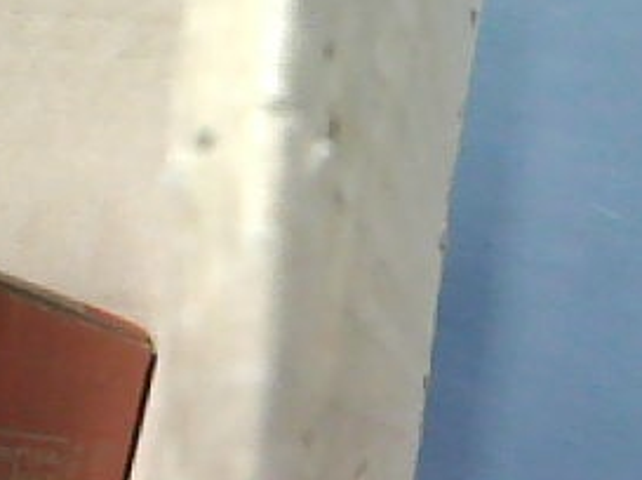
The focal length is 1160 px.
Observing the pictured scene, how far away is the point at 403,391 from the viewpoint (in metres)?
0.148

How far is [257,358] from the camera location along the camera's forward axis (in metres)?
0.076

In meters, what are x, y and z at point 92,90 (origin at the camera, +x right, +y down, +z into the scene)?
(-0.058, -0.038, 0.295)

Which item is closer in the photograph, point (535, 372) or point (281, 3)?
point (281, 3)

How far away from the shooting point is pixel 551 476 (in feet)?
1.746

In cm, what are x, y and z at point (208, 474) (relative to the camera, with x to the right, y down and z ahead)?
(-0.7, 1.5, 7.4)

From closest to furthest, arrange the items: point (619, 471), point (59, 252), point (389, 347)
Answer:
1. point (389, 347)
2. point (59, 252)
3. point (619, 471)

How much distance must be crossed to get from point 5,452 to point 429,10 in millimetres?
107

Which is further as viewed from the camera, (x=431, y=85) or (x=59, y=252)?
(x=59, y=252)

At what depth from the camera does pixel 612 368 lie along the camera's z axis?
1.856 feet

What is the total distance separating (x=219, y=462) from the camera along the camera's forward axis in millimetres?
74

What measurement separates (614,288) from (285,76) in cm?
53.7

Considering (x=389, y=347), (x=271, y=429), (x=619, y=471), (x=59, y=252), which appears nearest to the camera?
(x=271, y=429)

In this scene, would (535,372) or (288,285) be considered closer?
(288,285)

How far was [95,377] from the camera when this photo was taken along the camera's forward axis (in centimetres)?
22.3

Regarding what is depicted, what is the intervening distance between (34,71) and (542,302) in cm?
34.8

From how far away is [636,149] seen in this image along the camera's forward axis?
0.646m

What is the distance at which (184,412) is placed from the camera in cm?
7.6

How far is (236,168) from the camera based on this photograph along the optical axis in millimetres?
78

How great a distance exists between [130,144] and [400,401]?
162mm

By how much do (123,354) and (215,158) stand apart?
0.166 meters

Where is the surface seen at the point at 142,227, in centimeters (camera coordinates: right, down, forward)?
(-4.4, -0.3, 28.5)

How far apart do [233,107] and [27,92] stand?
23.1 cm
